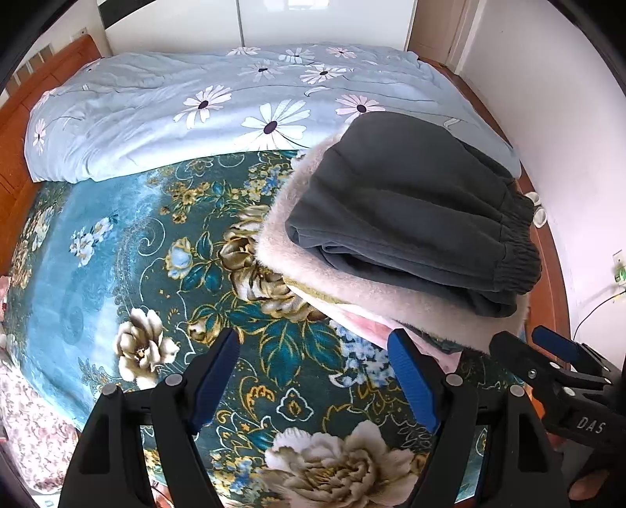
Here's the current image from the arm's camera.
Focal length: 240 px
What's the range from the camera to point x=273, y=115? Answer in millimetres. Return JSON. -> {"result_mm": 492}
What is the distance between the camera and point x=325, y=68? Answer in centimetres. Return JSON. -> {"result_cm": 56.9}
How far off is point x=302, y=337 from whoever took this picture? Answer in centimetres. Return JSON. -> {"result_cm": 35.1}
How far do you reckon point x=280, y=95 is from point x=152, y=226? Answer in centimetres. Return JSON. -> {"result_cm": 46.2}
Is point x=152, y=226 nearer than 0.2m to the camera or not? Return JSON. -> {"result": false}
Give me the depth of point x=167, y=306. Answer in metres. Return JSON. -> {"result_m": 0.371}
